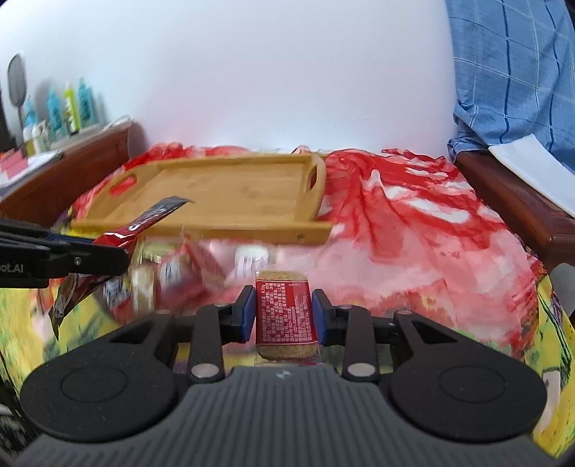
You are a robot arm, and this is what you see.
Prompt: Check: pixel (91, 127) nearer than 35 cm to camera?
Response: No.

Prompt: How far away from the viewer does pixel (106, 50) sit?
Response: 61.3 cm.

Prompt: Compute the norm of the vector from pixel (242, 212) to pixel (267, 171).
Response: 15.1 cm.

